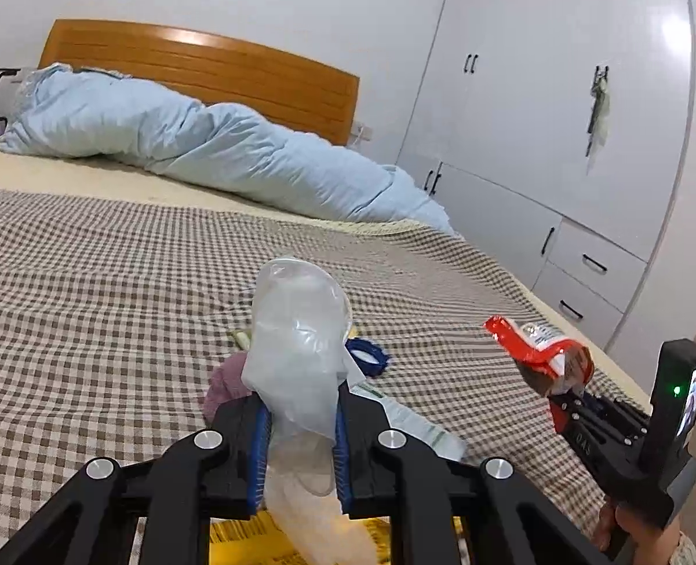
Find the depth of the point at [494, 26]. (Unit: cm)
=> It's 149.2 cm away.
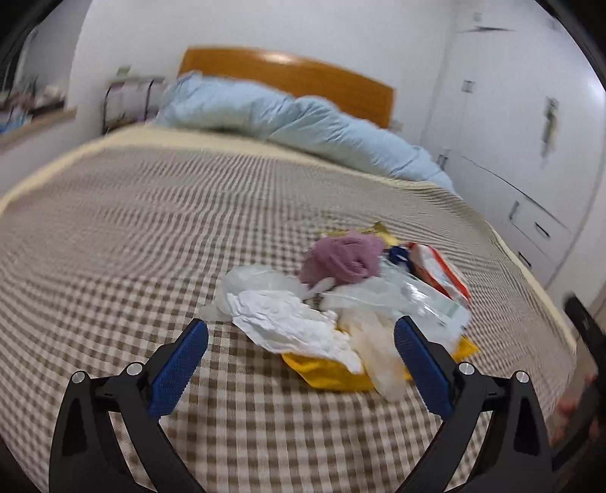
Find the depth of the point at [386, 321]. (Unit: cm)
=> It's 17.5 cm away.
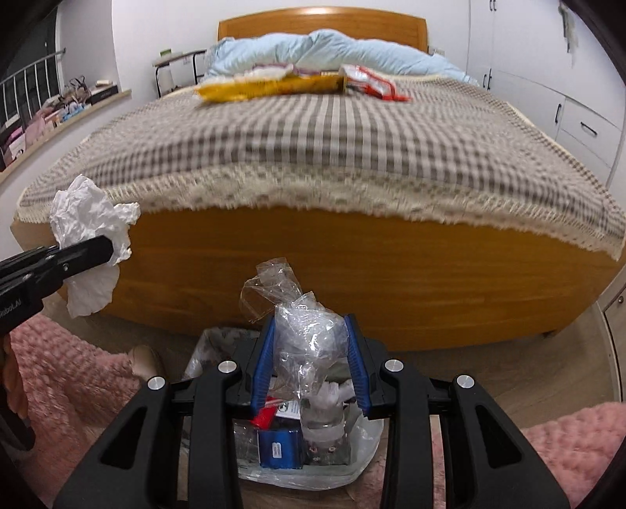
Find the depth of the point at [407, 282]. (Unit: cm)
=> It's 26.0 cm away.
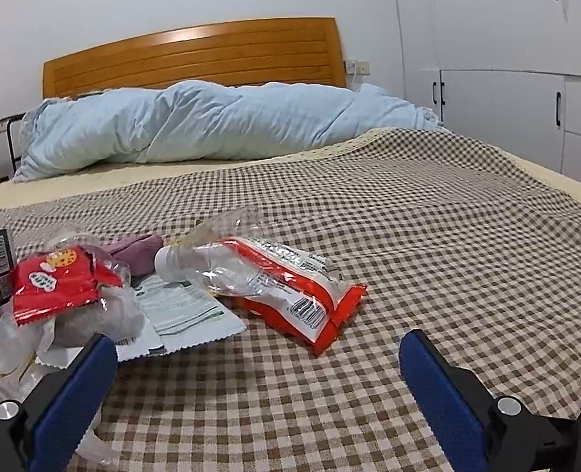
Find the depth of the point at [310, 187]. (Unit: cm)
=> It's 60.4 cm away.
